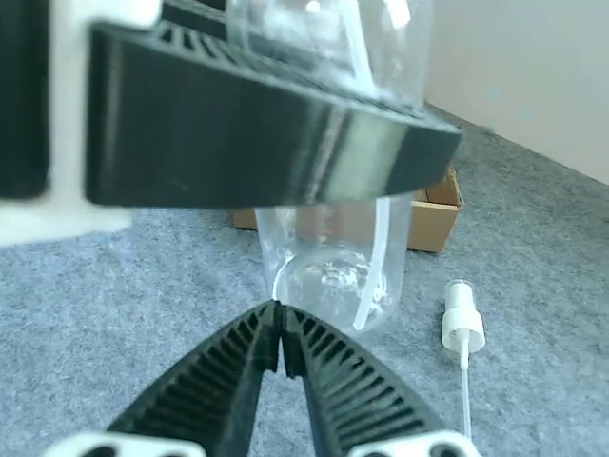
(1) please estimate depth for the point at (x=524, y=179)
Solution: 0.405 metres
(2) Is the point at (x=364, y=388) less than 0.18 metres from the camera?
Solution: yes
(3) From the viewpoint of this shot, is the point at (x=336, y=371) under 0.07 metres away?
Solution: no
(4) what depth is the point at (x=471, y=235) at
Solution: 0.332 metres
